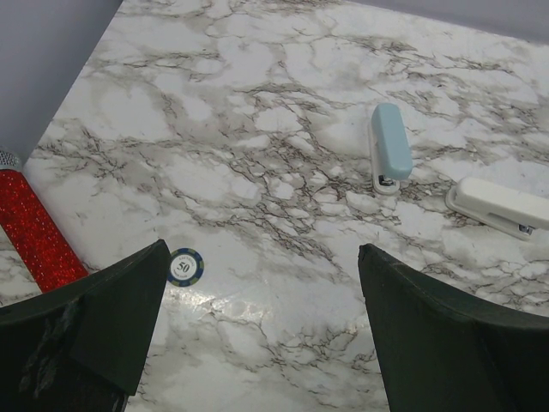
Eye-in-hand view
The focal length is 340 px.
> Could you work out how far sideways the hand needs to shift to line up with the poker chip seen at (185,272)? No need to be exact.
Left by 9 cm
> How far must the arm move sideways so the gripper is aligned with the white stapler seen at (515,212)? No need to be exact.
Right by 25 cm
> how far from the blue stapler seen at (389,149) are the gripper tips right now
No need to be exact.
Approximately 26 cm
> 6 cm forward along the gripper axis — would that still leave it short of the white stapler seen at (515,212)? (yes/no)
Yes
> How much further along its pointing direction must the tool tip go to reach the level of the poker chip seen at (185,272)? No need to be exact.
Approximately 9 cm
